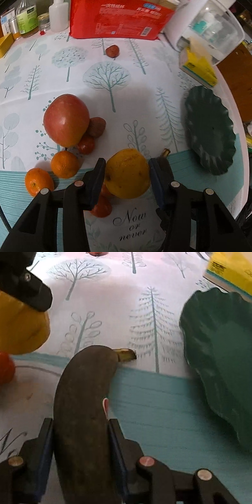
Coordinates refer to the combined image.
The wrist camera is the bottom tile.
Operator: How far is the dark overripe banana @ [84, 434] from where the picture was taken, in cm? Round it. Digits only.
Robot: 10
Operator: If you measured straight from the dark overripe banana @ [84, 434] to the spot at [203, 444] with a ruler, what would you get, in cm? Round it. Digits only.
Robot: 12
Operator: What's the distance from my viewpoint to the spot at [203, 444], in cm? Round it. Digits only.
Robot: 16
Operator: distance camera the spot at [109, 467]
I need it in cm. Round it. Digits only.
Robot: 9
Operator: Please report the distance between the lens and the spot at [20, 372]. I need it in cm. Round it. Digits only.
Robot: 16
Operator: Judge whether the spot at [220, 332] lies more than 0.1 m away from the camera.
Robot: Yes
